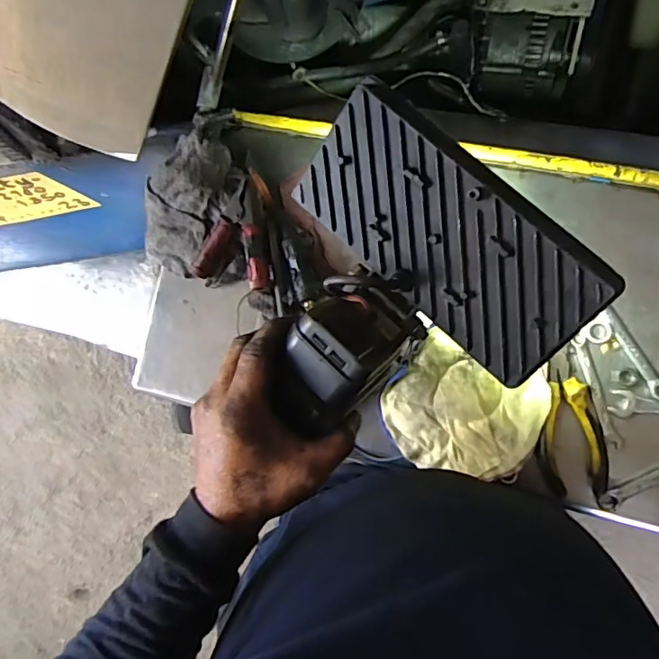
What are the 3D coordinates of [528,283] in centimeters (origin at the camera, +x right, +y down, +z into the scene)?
(12.6, -2.9, 33.3)

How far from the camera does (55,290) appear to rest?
166.8cm

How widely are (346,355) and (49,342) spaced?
5.070ft

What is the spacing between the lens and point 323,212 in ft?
1.26

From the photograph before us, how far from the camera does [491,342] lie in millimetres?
355

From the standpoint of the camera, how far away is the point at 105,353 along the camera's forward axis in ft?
5.09

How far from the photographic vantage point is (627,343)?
1.621ft

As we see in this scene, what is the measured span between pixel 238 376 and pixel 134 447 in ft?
4.36

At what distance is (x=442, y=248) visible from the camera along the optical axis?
352 mm

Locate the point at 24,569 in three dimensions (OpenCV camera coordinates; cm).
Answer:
(-89.3, 70.3, 154.1)

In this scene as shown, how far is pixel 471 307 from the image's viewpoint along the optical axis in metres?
0.35

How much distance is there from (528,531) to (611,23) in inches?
39.71

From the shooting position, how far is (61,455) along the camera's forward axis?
1597 millimetres

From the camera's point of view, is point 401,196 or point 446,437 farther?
point 446,437

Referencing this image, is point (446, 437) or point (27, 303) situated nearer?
point (446, 437)

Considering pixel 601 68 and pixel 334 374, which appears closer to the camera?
pixel 334 374

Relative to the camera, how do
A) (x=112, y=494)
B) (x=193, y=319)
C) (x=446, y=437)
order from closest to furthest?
1. (x=446, y=437)
2. (x=193, y=319)
3. (x=112, y=494)

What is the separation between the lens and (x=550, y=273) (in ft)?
1.07

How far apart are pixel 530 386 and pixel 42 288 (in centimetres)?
160.6

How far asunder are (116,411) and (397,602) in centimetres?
143.9

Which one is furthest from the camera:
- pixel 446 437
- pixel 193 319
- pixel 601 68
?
pixel 601 68

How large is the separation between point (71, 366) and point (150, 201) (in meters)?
1.20

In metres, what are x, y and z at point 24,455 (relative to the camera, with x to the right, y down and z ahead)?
(-0.936, 0.389, 1.616)
